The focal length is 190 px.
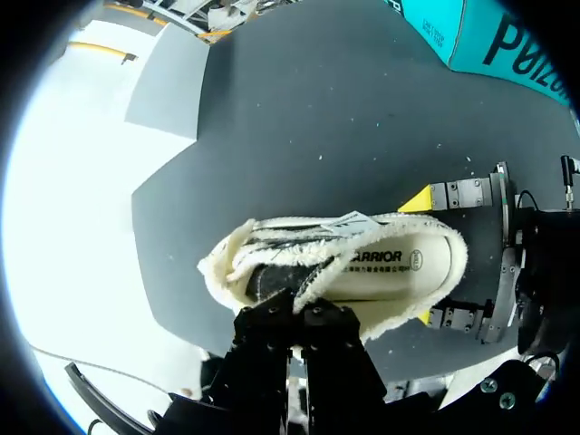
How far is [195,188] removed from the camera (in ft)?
0.865

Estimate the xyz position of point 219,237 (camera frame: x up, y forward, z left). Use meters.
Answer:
(-0.018, 0.248, 0.108)

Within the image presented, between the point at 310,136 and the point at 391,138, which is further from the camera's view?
the point at 310,136

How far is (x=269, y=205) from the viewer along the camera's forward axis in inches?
8.55

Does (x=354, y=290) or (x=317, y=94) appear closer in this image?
(x=354, y=290)

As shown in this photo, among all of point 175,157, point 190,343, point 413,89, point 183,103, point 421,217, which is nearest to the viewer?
point 421,217

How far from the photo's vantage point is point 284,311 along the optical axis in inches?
3.71

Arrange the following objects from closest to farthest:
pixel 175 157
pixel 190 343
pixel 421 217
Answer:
pixel 421 217, pixel 175 157, pixel 190 343

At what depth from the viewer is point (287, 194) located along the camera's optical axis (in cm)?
20.9

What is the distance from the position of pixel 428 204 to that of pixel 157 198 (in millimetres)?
436

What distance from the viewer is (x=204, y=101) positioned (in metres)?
0.257

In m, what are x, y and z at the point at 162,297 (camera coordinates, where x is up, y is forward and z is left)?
(-0.167, 0.331, 0.309)

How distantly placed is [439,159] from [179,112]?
0.372m

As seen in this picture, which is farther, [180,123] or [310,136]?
[180,123]

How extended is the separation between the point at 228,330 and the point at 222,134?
30.0 centimetres

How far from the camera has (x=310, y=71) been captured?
0.619 ft

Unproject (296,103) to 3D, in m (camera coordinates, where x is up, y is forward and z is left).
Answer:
(0.146, 0.199, 0.002)

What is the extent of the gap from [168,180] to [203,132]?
12.0cm

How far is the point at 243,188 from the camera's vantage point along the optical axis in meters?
0.230

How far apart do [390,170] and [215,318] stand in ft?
1.057

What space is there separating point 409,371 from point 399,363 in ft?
0.081

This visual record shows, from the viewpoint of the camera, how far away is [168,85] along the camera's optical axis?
0.197 meters

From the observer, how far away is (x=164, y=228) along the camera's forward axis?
30.3cm
